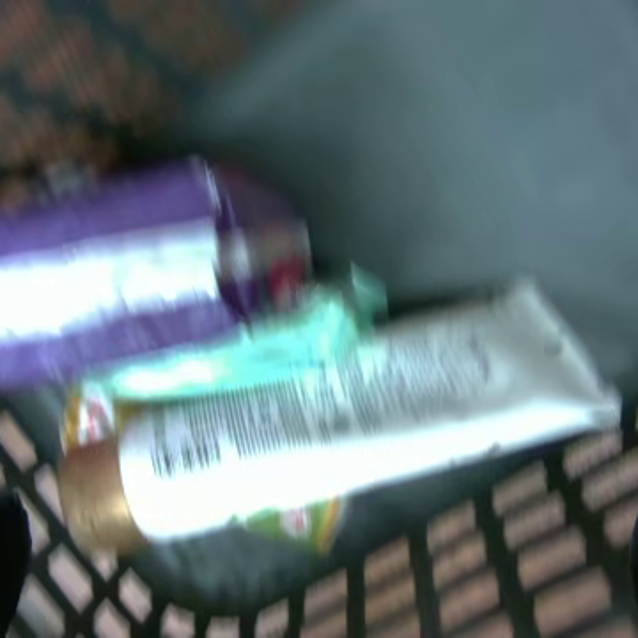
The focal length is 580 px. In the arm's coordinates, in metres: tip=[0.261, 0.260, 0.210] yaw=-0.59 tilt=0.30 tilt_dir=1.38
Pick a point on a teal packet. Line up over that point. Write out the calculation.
Teal packet: pixel (291, 342)
Where the gripper would land: (358, 345)
Gap right in the picture: about -0.025 m
Gap up in the picture: about 0.001 m
Picture right, in the arm's axes = (cos(yaw), sin(yaw)) = (cos(-0.59), sin(-0.59)) = (0.831, -0.556)
Picture up, in the arm's axes = (-sin(yaw), cos(yaw)) = (0.556, 0.831)
Move = gap right * picture right + gap up * picture up = -0.025 * (0.831, -0.556) + 0.001 * (0.556, 0.831) = (-0.020, 0.015) m
New position = tip + move = (0.261, 0.260) + (-0.020, 0.015) = (0.241, 0.275) m
Distance to move = sqrt((-0.020)^2 + 0.015^2) = 0.025 m
Already lined up (within 0.02 m)? 0.025 >= 0.02, so no
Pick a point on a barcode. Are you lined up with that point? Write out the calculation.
Barcode: pixel (181, 458)
Where the gripper would land: (358, 345)
Gap right in the picture: about -0.065 m
Gap up in the picture: about -0.041 m
Picture right, in the arm's axes = (cos(yaw), sin(yaw)) = (cos(-0.59), sin(-0.59)) = (0.831, -0.556)
Picture up, in the arm's axes = (-sin(yaw), cos(yaw)) = (0.556, 0.831)
Move = gap right * picture right + gap up * picture up = -0.065 * (0.831, -0.556) + (-0.041) * (0.556, 0.831) = (-0.077, 0.002) m
New position = tip + move = (0.261, 0.260) + (-0.077, 0.002) = (0.184, 0.262) m
Distance to move = sqrt((-0.077)^2 + 0.002^2) = 0.077 m
Lined up (within 0.02 m)? 0.077 >= 0.02, so no
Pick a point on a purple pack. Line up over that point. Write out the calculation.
Purple pack: pixel (130, 268)
Where the gripper would land: (358, 345)
Gap right in the picture: about -0.062 m
Gap up in the picture: about 0.035 m
Picture right, in the arm's axes = (cos(yaw), sin(yaw)) = (cos(-0.59), sin(-0.59)) = (0.831, -0.556)
Picture up, in the arm's axes = (-sin(yaw), cos(yaw)) = (0.556, 0.831)
Move = gap right * picture right + gap up * picture up = -0.062 * (0.831, -0.556) + 0.035 * (0.556, 0.831) = (-0.032, 0.064) m
New position = tip + move = (0.261, 0.260) + (-0.032, 0.064) = (0.229, 0.324) m
Distance to move = sqrt((-0.032)^2 + 0.064^2) = 0.072 m
Already lined up (within 0.02 m)? 0.072 >= 0.02, so no
